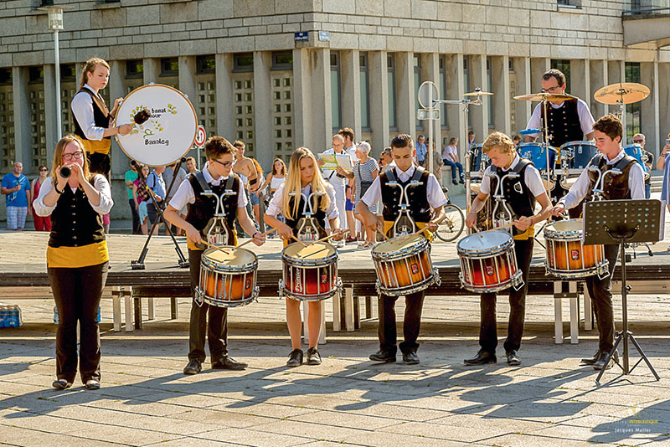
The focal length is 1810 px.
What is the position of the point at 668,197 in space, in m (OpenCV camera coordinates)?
(4.23, -0.32, 22.98)

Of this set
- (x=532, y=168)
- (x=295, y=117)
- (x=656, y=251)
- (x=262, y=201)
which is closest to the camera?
(x=532, y=168)

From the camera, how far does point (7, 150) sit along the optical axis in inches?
1984

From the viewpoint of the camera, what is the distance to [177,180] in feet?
110

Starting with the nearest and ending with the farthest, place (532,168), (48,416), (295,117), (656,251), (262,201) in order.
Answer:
(48,416) → (532,168) → (656,251) → (262,201) → (295,117)

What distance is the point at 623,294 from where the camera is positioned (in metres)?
13.5

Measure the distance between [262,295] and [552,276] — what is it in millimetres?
3373

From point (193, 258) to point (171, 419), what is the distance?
299cm

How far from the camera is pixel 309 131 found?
44427mm

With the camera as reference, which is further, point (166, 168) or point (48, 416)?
point (166, 168)

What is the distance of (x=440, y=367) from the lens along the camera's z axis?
1494 centimetres

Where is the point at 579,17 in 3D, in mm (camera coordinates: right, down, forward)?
(7410, -6240, 55045)

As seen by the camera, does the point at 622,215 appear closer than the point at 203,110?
Yes

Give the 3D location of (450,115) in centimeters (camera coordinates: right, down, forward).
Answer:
(319, -301, 5029)

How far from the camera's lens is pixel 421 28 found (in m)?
47.3

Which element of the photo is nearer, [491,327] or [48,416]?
[48,416]

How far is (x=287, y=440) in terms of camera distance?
11.2 m

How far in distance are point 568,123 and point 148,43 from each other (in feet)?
91.3

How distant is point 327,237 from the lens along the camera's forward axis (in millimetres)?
14867

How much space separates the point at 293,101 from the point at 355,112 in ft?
5.91

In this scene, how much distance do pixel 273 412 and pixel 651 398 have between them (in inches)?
104

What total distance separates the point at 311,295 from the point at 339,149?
45.0 ft

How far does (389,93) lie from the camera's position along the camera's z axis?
47733mm
